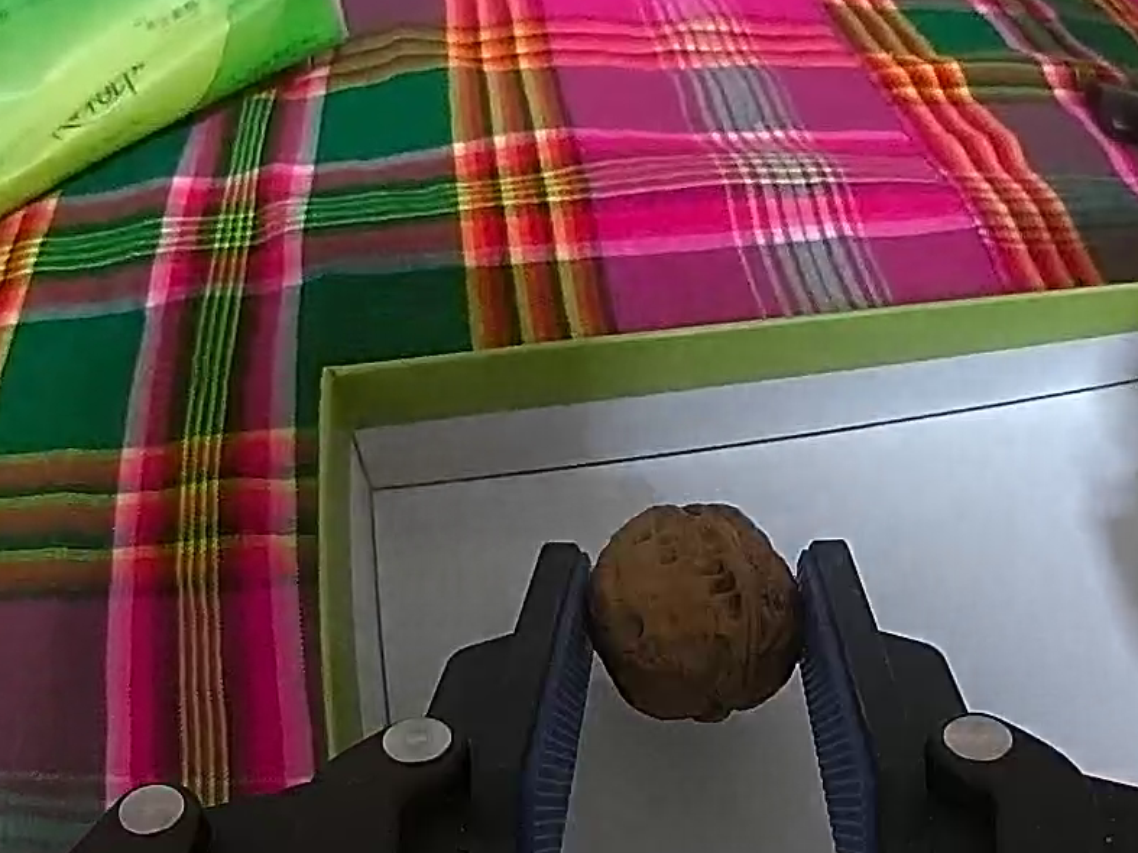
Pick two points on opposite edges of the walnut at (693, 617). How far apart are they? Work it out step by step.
True span ~ 2.9 cm
Endpoints: (688, 503), (699, 723)
Span in pixels = sqrt((699 - 688)**2 + (723 - 503)**2) = 220 px
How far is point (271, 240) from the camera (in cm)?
18.6
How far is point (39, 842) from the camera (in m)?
0.100
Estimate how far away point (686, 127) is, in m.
0.229
